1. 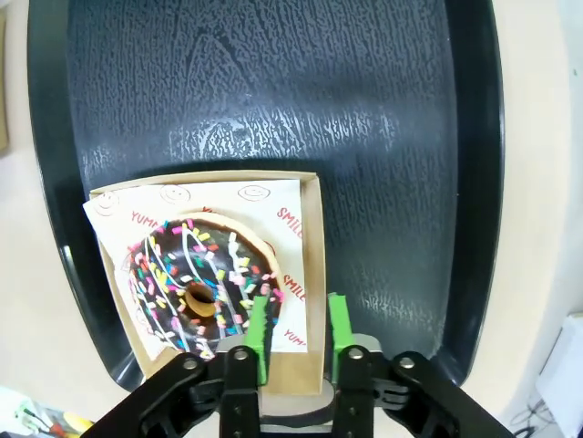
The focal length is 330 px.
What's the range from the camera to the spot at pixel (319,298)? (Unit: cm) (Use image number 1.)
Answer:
about 18.1 cm
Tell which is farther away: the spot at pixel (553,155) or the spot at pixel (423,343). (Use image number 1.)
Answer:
the spot at pixel (423,343)
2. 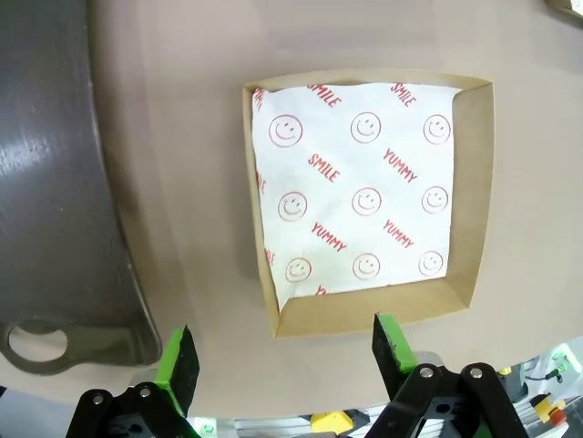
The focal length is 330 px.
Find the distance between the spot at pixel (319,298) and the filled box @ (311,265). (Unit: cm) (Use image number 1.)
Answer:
about 1.9 cm
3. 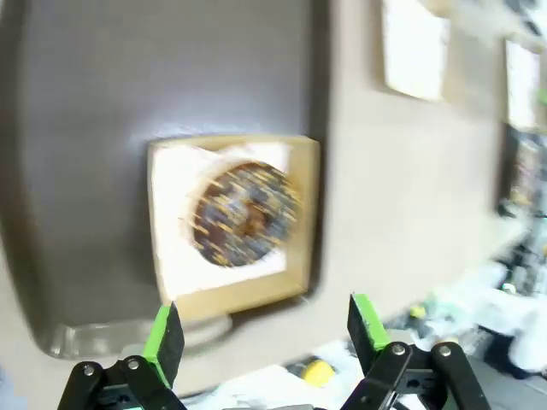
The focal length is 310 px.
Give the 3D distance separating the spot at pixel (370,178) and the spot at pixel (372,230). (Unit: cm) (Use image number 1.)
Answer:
about 3.3 cm
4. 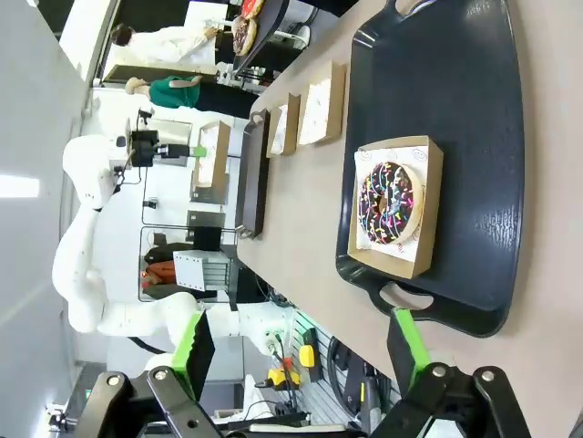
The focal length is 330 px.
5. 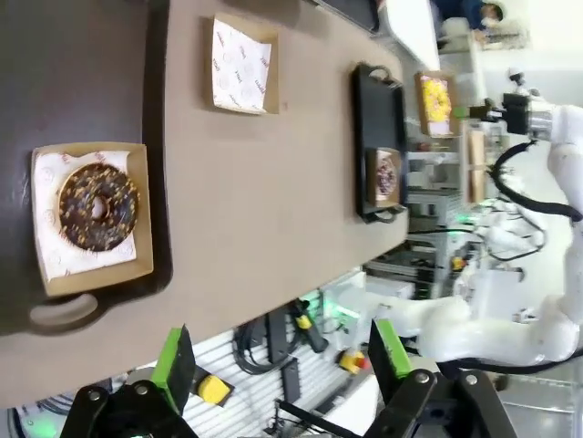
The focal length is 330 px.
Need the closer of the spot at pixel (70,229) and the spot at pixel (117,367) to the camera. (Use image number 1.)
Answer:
the spot at pixel (70,229)
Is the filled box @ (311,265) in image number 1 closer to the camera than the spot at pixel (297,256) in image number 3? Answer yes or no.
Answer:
yes
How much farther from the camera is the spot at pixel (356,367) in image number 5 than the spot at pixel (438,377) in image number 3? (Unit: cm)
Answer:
96.2 cm
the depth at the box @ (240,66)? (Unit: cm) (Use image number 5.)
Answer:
about 47.0 cm
